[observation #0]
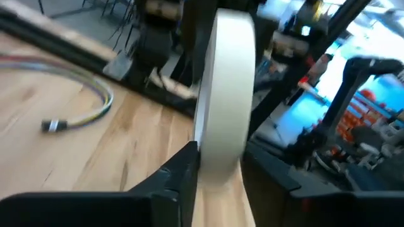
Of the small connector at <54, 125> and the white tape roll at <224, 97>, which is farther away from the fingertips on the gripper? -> the small connector
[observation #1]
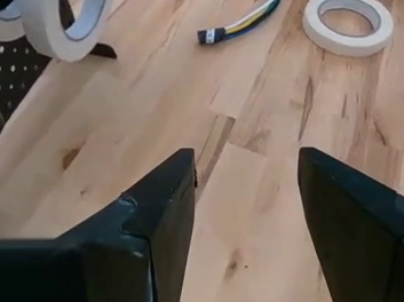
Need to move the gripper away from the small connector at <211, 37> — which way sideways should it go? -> right
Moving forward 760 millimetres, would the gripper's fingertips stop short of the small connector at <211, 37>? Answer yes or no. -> no
